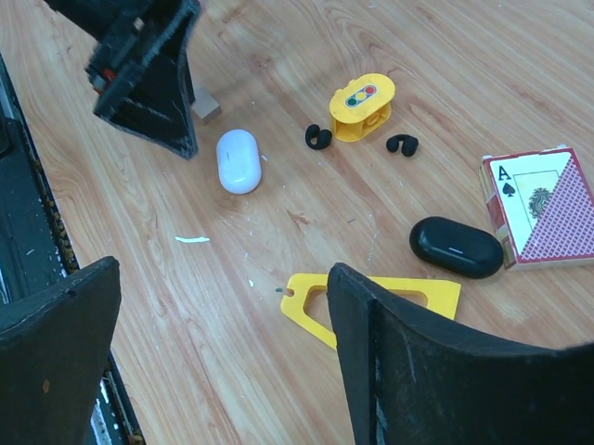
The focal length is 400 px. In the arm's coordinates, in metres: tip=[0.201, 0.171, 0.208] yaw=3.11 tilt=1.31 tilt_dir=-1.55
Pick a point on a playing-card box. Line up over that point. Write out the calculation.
Playing-card box: pixel (548, 222)
Spot straight below the gripper: (276, 340)
Error right in the picture ≈ 0.210 m
Error up in the picture ≈ 0.077 m
Picture right, in the arm's axes = (cos(yaw), sin(yaw)) = (cos(3.11), sin(3.11)) = (-1.000, 0.032)
Picture up, in the arm's axes = (-sin(yaw), cos(yaw)) = (-0.032, -1.000)
Move = error right × picture right + error up × picture up = 0.210 × (-1.000, 0.032) + 0.077 × (-0.032, -1.000) = (-0.212, -0.070) m
Target = tip + move = (0.201, 0.171) + (-0.212, -0.070) = (-0.011, 0.101) m
Length of the move = √((-0.212)² + (-0.070)²) = 0.223 m
Already lined up (within 0.02 m)? 0.223 ≥ 0.02, so no
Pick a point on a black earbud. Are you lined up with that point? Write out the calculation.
Black earbud: pixel (408, 141)
Spot straight below the gripper: (276, 340)
Error right in the picture ≈ 0.126 m
Error up in the picture ≈ 0.165 m
Picture right, in the arm's axes = (cos(yaw), sin(yaw)) = (cos(3.11), sin(3.11)) = (-1.000, 0.032)
Picture up, in the arm's axes = (-sin(yaw), cos(yaw)) = (-0.032, -1.000)
Move = error right × picture right + error up × picture up = 0.126 × (-1.000, 0.032) + 0.165 × (-0.032, -1.000) = (-0.131, -0.161) m
Target = tip + move = (0.201, 0.171) + (-0.131, -0.161) = (0.070, 0.010) m
Length of the move = √((-0.131)² + (-0.161)²) = 0.208 m
Lined up (within 0.02 m)? 0.208 ≥ 0.02, so no
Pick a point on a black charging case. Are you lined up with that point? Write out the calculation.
Black charging case: pixel (455, 246)
Spot straight below the gripper: (276, 340)
Error right in the picture ≈ 0.141 m
Error up in the picture ≈ 0.061 m
Picture right, in the arm's axes = (cos(yaw), sin(yaw)) = (cos(3.11), sin(3.11)) = (-1.000, 0.032)
Picture up, in the arm's axes = (-sin(yaw), cos(yaw)) = (-0.032, -1.000)
Move = error right × picture right + error up × picture up = 0.141 × (-1.000, 0.032) + 0.061 × (-0.032, -1.000) = (-0.143, -0.056) m
Target = tip + move = (0.201, 0.171) + (-0.143, -0.056) = (0.058, 0.115) m
Length of the move = √((-0.143)² + (-0.056)²) = 0.154 m
Lined up (within 0.02 m)? 0.154 ≥ 0.02, so no
